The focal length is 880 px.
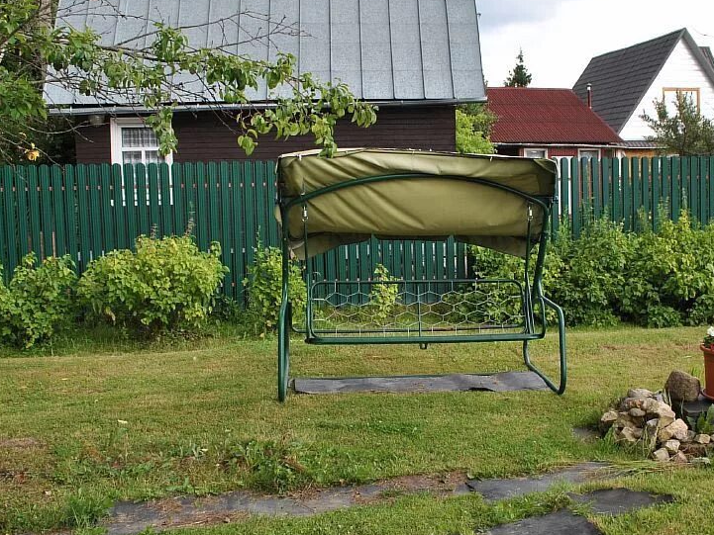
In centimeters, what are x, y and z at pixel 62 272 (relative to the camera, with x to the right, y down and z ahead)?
(-331, 5, 1026)

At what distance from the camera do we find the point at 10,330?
1009 cm

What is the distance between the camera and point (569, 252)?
36.5 ft

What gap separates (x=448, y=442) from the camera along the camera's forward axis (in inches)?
222

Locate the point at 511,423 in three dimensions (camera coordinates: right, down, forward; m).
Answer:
(1.07, 1.08, 6.03)

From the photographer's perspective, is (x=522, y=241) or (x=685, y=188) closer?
(x=522, y=241)

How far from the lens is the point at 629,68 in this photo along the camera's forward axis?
36810 mm

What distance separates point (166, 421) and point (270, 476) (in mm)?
1588

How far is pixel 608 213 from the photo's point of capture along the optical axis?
11.6 m

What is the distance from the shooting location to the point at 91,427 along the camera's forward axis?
6.35 m

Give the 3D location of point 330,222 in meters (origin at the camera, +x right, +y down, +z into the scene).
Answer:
(-0.19, -0.34, 6.54)

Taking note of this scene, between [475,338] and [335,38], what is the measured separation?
10622mm

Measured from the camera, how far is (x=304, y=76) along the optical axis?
5.26 meters

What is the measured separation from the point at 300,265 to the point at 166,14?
733 centimetres

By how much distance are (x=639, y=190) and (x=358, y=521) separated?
901 centimetres

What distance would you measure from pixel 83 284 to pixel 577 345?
5433 mm

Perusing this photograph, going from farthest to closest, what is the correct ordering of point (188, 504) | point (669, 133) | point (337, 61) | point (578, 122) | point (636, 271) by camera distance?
point (578, 122) → point (669, 133) → point (337, 61) → point (636, 271) → point (188, 504)

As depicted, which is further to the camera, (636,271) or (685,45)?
(685,45)

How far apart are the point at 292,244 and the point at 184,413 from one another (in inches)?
58.9

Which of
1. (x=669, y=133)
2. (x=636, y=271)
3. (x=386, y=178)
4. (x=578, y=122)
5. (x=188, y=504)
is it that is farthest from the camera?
(x=578, y=122)

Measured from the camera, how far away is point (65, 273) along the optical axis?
10.3m

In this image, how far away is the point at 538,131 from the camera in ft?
103

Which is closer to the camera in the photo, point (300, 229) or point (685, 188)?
point (300, 229)
